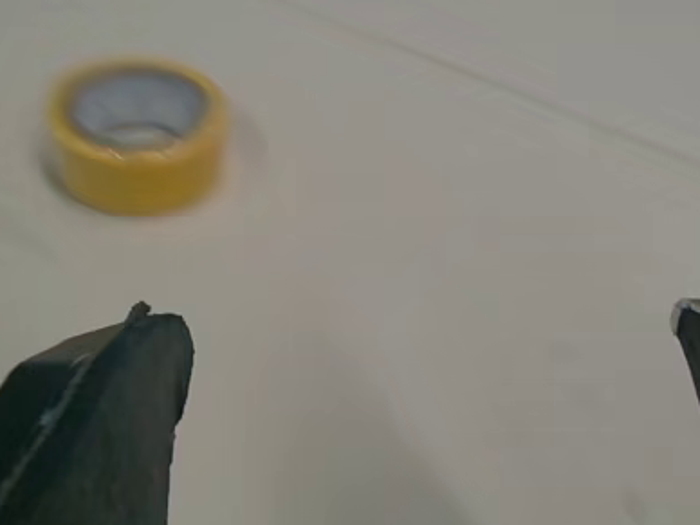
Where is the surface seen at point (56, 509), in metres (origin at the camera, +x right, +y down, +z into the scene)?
(-0.024, 0.021, 0.059)

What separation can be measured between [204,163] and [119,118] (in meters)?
0.029

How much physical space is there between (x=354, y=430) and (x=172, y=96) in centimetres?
11.8

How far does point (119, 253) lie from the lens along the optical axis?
0.189m

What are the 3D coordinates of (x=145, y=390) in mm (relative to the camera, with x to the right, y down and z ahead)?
(-23, 15, 81)

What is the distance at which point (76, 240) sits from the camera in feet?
0.625

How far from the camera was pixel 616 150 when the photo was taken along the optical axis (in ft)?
0.869

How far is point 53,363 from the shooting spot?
0.072 metres

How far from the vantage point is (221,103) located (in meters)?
0.218

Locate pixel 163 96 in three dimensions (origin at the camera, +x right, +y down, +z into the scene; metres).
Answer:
(-0.055, -0.049, 0.215)

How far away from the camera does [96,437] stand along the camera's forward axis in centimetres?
6.7

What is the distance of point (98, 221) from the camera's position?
0.197 meters

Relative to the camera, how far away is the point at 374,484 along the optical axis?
0.145 meters

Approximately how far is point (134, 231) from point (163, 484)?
4.79 inches

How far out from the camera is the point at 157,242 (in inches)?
7.64
